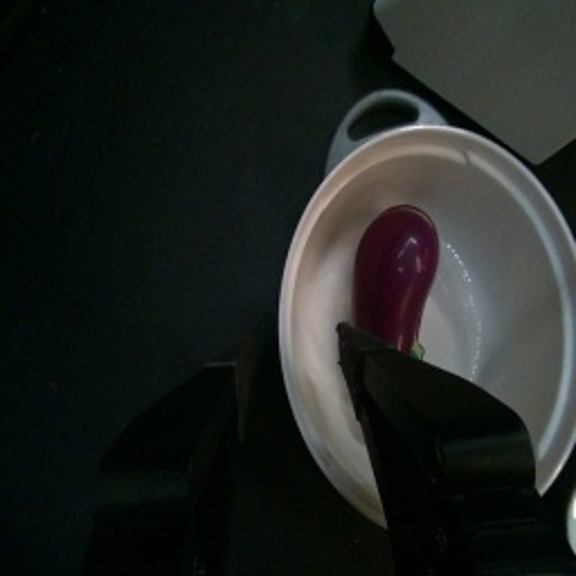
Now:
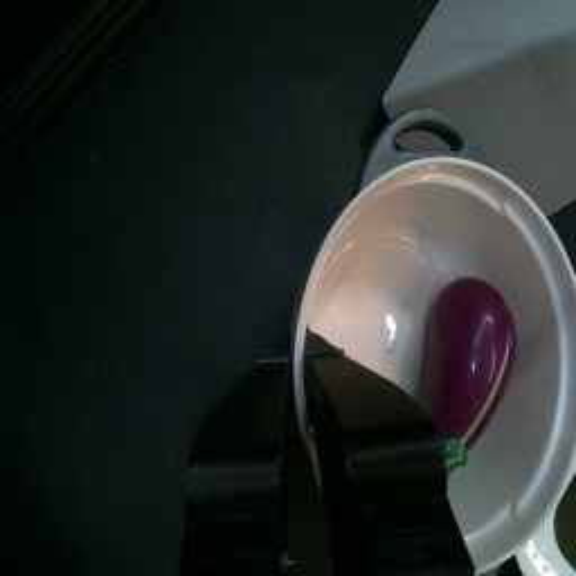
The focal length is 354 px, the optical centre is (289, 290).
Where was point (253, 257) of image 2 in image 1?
[231, 228]
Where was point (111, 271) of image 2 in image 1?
[67, 267]
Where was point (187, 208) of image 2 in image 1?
[149, 180]
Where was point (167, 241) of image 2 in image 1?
[129, 224]
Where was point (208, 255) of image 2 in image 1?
[177, 233]
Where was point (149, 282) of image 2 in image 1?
[112, 275]
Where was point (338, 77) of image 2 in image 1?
out of view
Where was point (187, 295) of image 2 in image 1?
[158, 284]
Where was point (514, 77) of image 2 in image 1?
out of view
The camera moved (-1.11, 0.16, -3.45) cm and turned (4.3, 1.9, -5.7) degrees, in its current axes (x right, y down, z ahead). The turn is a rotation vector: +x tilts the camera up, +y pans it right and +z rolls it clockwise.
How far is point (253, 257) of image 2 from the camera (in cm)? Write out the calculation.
Match in image 1: (231, 228)
Lens distortion: small, but non-square pixels can throw off triangulation
Depth by eye ~ 20.8 cm
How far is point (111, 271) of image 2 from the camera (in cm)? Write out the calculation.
Match in image 1: (67, 267)
Lens distortion: small
Without the rotation = (67, 267) rotated by (-4.3, -1.9, 5.7) degrees = (53, 270)
Disparity in x = 53 - 111 = -58 px
Pixels from centre = 53 - 289 = -236 px
Depth = (focal length * move right - pixels from centre * move ahead) / disparity = (354 * (-1.11) - (-236) * (-3.45)) / (-58) = (-392.94 - 814.2) / (-58) = -1207.14 / (-58) = 20.8 cm
